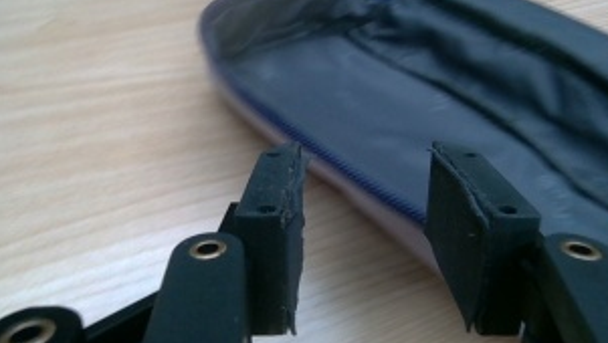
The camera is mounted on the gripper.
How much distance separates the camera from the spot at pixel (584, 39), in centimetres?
21.6 cm
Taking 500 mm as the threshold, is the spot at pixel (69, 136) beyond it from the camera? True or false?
False
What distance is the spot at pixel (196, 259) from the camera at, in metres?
0.069 m
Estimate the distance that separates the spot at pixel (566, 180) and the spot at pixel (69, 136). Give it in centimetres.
23.3 cm
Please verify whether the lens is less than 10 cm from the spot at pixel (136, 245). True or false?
False
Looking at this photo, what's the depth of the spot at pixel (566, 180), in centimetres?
19.3 cm
